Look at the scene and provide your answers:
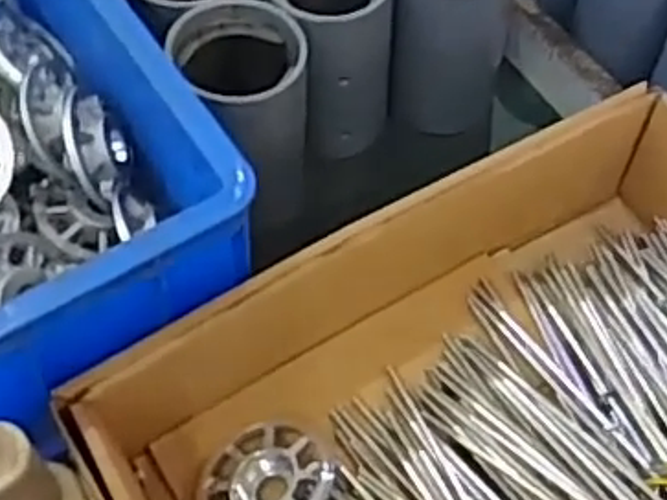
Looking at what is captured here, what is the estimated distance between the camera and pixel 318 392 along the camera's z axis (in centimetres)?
56.9

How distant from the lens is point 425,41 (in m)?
0.639

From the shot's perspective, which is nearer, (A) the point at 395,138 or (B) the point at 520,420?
(B) the point at 520,420

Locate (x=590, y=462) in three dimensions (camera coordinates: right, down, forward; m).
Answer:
(0.133, 0.110, 0.537)

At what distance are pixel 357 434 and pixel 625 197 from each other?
0.230 meters

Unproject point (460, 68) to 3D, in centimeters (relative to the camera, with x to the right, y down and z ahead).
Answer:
(8.0, -11.4, 66.0)

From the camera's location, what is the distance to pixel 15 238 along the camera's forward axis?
1.879ft

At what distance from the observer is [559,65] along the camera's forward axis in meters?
0.667

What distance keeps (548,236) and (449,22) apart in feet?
0.462

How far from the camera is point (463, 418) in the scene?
0.560 meters

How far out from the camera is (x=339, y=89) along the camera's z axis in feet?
2.051

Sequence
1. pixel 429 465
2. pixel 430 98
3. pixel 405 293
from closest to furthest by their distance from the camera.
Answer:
pixel 429 465, pixel 405 293, pixel 430 98

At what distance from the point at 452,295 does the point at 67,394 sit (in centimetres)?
22.4

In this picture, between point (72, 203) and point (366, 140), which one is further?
point (366, 140)

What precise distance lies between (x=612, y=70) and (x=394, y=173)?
15.7 centimetres

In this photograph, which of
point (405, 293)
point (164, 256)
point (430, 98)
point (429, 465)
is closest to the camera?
point (164, 256)

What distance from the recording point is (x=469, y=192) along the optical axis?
56.0 centimetres

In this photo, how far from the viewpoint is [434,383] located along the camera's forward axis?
57.0 centimetres

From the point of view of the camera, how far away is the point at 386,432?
55.3cm

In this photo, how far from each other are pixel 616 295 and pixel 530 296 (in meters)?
0.049

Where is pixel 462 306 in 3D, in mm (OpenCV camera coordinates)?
(73, 32, 596)

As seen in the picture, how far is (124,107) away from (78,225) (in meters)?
0.070

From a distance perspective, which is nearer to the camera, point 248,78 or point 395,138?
point 248,78
